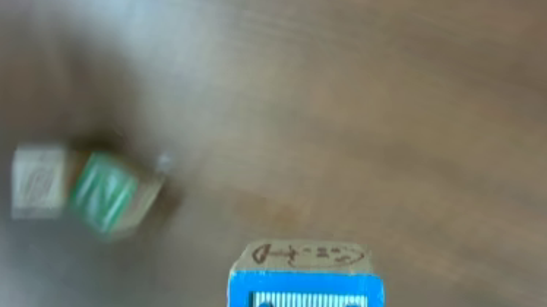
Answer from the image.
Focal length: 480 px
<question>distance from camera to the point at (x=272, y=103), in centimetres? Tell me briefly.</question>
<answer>Somewhere near 25.9 centimetres.</answer>
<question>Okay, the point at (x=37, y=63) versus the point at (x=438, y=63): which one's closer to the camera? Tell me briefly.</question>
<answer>It looks like the point at (x=438, y=63) is nearer.</answer>
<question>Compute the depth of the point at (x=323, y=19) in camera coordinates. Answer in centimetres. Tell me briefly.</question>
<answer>The point at (x=323, y=19) sits about 25.5 centimetres away.</answer>
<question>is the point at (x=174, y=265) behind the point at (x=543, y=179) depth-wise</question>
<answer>Yep</answer>
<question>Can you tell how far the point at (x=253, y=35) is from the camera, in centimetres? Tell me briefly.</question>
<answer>Estimated at 26.2 centimetres.</answer>
